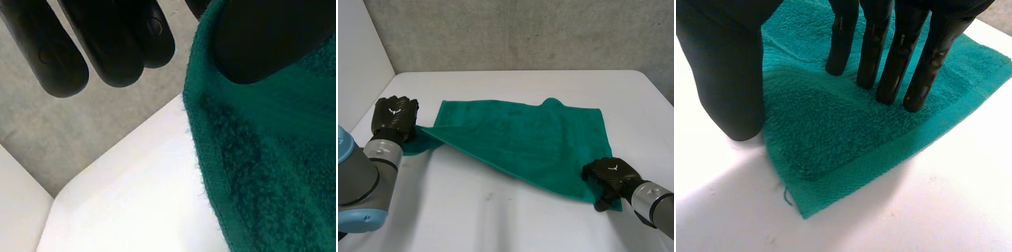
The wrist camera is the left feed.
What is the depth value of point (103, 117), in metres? 0.688
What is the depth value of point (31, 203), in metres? 0.625
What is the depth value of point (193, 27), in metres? 0.660
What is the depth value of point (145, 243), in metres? 0.379
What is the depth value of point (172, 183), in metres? 0.436
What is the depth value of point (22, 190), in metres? 0.629
